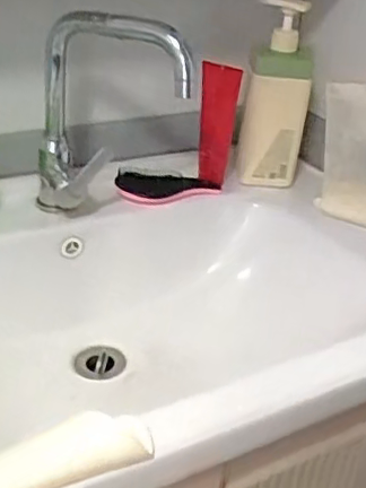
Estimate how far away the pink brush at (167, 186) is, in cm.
85.9
